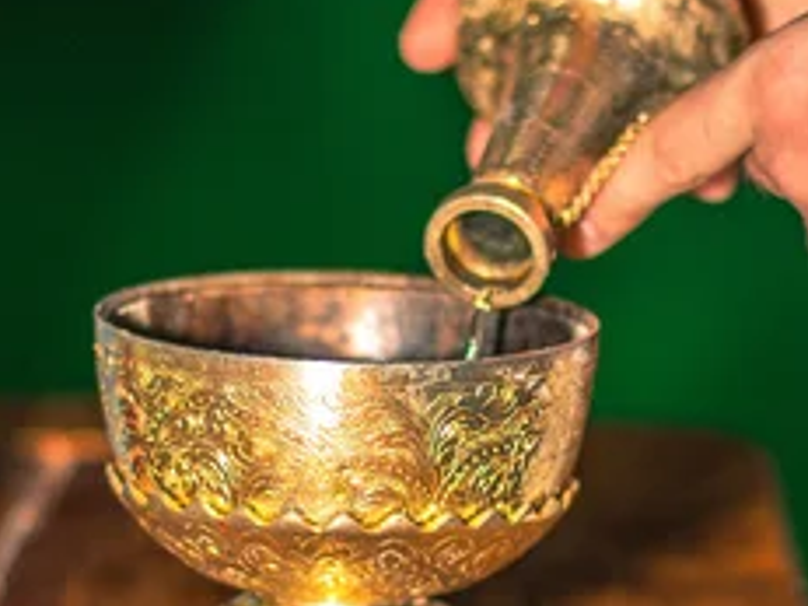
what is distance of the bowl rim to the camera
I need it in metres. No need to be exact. ~1.06 metres.
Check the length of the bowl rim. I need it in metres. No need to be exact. ~0.12 metres.
